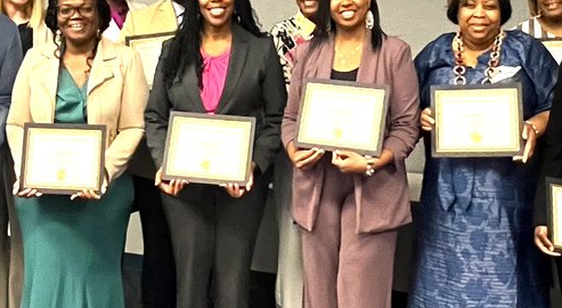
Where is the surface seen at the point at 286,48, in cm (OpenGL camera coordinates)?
(3, 42, -368)

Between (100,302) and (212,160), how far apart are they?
740 mm

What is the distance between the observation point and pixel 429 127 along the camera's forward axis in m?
2.93

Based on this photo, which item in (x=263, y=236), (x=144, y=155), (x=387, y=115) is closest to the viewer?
(x=387, y=115)

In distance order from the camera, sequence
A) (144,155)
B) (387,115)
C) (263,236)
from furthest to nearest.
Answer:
(263,236) > (144,155) > (387,115)

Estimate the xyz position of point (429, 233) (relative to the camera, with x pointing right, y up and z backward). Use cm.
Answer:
(49, -26, -303)

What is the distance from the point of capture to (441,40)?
10.0ft

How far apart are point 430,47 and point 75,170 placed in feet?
4.10

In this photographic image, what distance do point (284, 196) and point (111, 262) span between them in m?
0.73

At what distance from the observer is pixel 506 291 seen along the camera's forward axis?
289cm

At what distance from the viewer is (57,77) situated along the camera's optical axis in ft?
10.6

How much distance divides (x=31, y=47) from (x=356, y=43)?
54.9 inches

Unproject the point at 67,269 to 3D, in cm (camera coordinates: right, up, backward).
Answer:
(-74, -41, -326)

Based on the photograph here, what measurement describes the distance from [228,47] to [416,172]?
1847mm

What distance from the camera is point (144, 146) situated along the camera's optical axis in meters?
3.51

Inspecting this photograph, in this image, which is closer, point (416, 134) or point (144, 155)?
point (416, 134)

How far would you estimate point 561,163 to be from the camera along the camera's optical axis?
106 inches

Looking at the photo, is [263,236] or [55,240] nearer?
[55,240]

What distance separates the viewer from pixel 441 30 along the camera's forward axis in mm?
5139

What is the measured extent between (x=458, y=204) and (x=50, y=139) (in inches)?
53.4

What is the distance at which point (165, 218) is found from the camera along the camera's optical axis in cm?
361

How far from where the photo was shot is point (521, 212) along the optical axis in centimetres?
291
